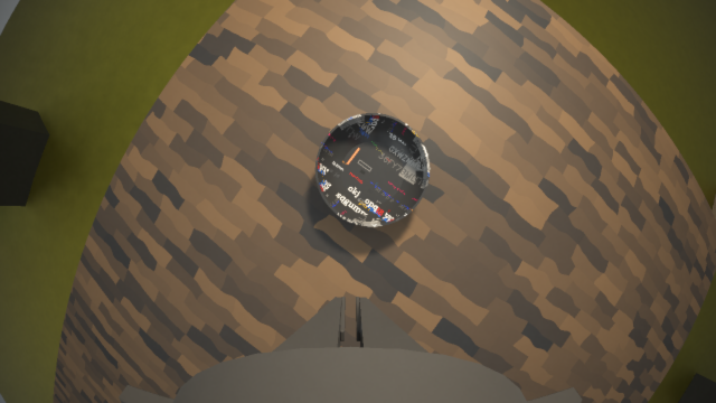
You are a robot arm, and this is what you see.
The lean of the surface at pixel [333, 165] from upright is 48 degrees.
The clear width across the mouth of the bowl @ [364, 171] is 8 centimeters.
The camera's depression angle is 87 degrees.
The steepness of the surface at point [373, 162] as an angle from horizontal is 0 degrees.
